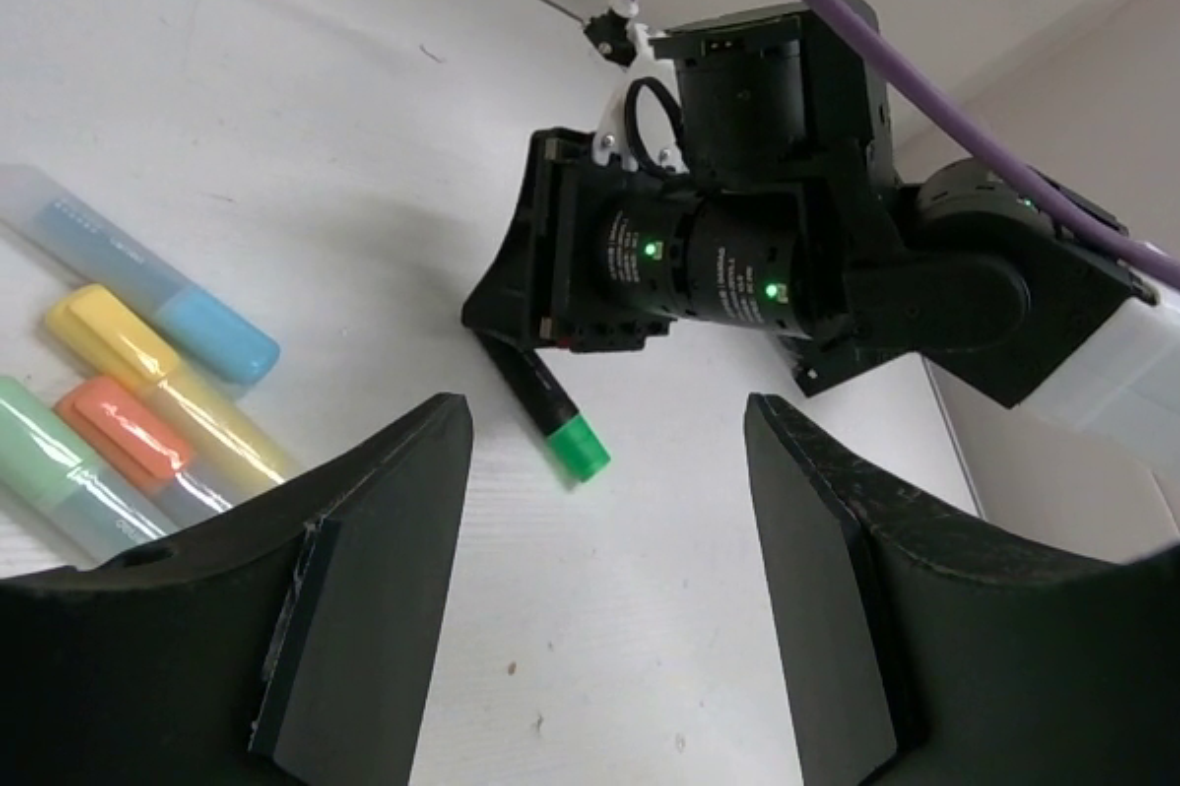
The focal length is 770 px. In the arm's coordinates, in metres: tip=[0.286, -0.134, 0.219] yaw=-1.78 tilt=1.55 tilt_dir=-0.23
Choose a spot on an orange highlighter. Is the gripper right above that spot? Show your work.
Orange highlighter: pixel (125, 432)
Spot straight below the gripper: (231, 638)
Gap right in the image ≈ -0.059 m
Gap up in the image ≈ 0.056 m
Image right, in the arm's axes = (cos(yaw), sin(yaw)) = (cos(-1.78), sin(-1.78)) = (-0.208, -0.978)
Image up, in the arm's axes = (-sin(yaw), cos(yaw)) = (0.978, -0.208)
Move = gap right × image right + gap up × image up = -0.059 × (-0.208, -0.978) + 0.056 × (0.978, -0.208) = (0.067, 0.046) m
Target = tip + move = (0.286, -0.134) + (0.067, 0.046) = (0.353, -0.088) m
Distance to move = √(0.067² + 0.046²) = 0.081 m
Lined up (within 0.02 m)? 0.081 ≥ 0.02, so no
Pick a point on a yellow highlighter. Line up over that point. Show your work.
Yellow highlighter: pixel (89, 322)
Spot straight below the gripper: (231, 638)
Gap right in the image ≈ -0.084 m
Gap up in the image ≈ 0.093 m
Image right, in the arm's axes = (cos(yaw), sin(yaw)) = (cos(-1.78), sin(-1.78)) = (-0.208, -0.978)
Image up, in the arm's axes = (-sin(yaw), cos(yaw)) = (0.978, -0.208)
Move = gap right × image right + gap up × image up = -0.084 × (-0.208, -0.978) + 0.093 × (0.978, -0.208) = (0.108, 0.063) m
Target = tip + move = (0.286, -0.134) + (0.108, 0.063) = (0.394, -0.071) m
Distance to move = √(0.108² + 0.063²) = 0.125 m
Lined up before moving (within 0.02 m)? 0.125 ≥ 0.02, so no
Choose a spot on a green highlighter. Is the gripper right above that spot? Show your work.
Green highlighter: pixel (50, 465)
Spot straight below the gripper: (231, 638)
Gap right in the image ≈ -0.075 m
Gap up in the image ≈ 0.038 m
Image right, in the arm's axes = (cos(yaw), sin(yaw)) = (cos(-1.78), sin(-1.78)) = (-0.208, -0.978)
Image up, in the arm's axes = (-sin(yaw), cos(yaw)) = (0.978, -0.208)
Move = gap right × image right + gap up × image up = -0.075 × (-0.208, -0.978) + 0.038 × (0.978, -0.208) = (0.053, 0.065) m
Target = tip + move = (0.286, -0.134) + (0.053, 0.065) = (0.339, -0.069) m
Distance to move = √(0.053² + 0.065²) = 0.084 m
Lined up (within 0.02 m)? 0.084 ≥ 0.02, so no
